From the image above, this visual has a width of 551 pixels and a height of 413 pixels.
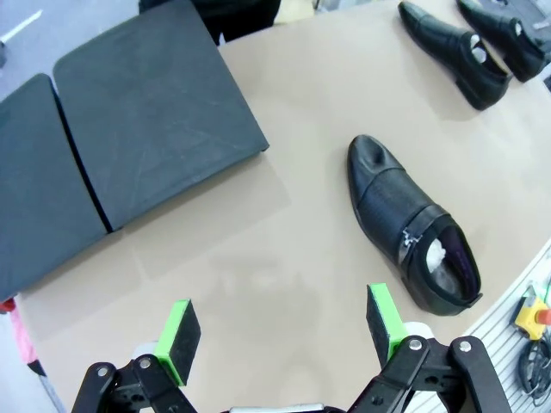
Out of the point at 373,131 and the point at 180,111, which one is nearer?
the point at 180,111

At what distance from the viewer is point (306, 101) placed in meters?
0.456

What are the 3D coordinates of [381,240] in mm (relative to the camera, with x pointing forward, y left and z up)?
(384, -135, -37)

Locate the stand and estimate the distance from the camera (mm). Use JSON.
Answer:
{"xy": [145, 112], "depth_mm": 344}

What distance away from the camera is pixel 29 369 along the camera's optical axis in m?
1.107

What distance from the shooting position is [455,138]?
18.33 inches

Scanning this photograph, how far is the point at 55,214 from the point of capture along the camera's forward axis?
0.322 metres

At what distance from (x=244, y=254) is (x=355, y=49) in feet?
1.298

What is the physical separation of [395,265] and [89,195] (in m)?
0.392

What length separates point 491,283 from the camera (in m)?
0.415

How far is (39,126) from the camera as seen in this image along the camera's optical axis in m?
0.314

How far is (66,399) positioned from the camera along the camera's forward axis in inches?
13.17

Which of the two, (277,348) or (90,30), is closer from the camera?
(277,348)

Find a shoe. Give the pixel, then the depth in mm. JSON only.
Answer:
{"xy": [411, 224], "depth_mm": 348}

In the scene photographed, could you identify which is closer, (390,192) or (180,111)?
(180,111)

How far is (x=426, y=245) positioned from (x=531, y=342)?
54.2cm

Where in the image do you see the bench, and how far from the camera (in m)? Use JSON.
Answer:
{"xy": [259, 257], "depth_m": 0.403}

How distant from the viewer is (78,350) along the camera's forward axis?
1.165ft

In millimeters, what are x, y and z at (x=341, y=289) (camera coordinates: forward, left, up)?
(401, -86, -104)

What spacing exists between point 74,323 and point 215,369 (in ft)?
0.707
